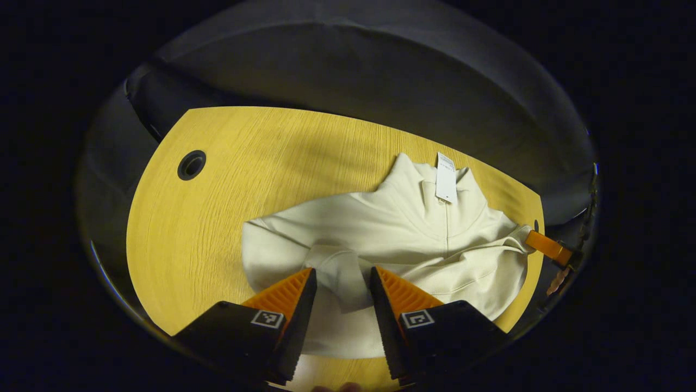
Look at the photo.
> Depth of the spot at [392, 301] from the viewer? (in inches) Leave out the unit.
3.1
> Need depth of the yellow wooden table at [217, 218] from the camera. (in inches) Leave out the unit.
6.2
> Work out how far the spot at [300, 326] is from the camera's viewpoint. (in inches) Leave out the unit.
2.8
